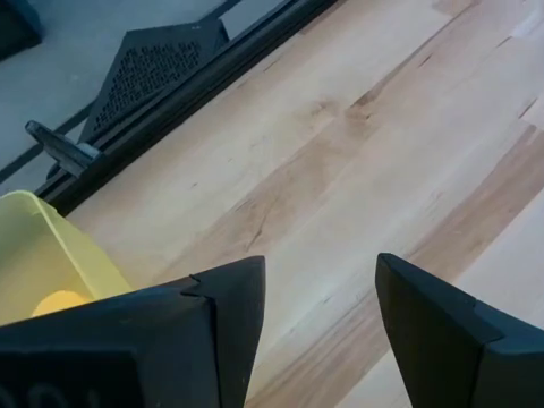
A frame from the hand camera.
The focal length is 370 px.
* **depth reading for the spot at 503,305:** 18.4 cm
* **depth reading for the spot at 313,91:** 28.6 cm
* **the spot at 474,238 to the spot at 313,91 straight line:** 15.9 cm
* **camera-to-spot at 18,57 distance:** 206.2 cm
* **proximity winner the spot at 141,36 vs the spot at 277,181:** The spot at 277,181
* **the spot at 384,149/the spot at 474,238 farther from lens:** The spot at 384,149
